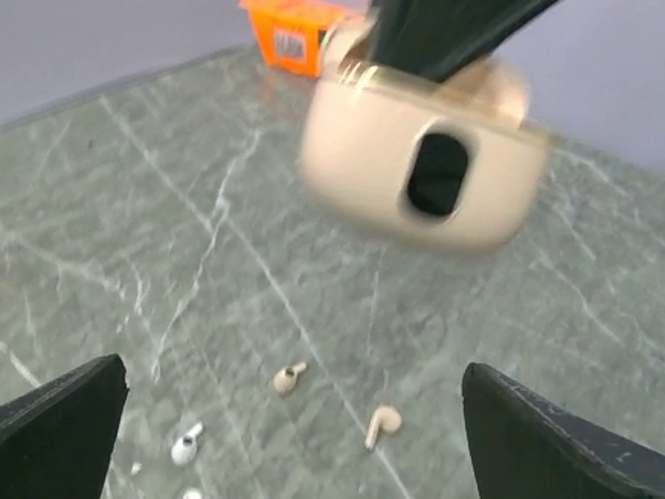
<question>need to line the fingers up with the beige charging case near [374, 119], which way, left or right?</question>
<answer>right</answer>
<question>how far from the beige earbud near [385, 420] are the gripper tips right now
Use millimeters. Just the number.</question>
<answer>245</answer>
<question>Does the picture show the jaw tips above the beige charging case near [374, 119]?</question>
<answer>no</answer>
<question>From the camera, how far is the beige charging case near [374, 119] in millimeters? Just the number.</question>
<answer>115</answer>
